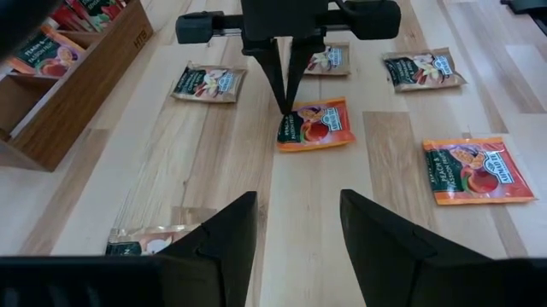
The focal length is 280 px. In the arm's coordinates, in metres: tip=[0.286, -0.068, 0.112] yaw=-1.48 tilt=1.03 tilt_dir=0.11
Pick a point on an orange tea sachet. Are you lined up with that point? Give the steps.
Orange tea sachet: pixel (475, 177)
Spot straight below the gripper: (294, 283)
Offset right in the picture ≈ 0.156 m
Offset up in the picture ≈ 0.077 m
Picture right, in the arm's axes = (cos(yaw), sin(yaw)) = (cos(-1.48), sin(-1.48)) = (0.091, -0.996)
Picture up, in the arm's axes = (-sin(yaw), cos(yaw)) = (0.996, 0.091)
Move = offset right × picture right + offset up × picture up = 0.156 × (0.091, -0.996) + 0.077 × (0.996, 0.091) = (0.091, -0.148) m
Target = tip + move = (0.286, -0.068) + (0.091, -0.148) = (0.377, -0.216) m
Distance to move = √(0.091² + (-0.148)²) = 0.174 m
Lined up (within 0.02 m)? 0.174 ≥ 0.02, so no
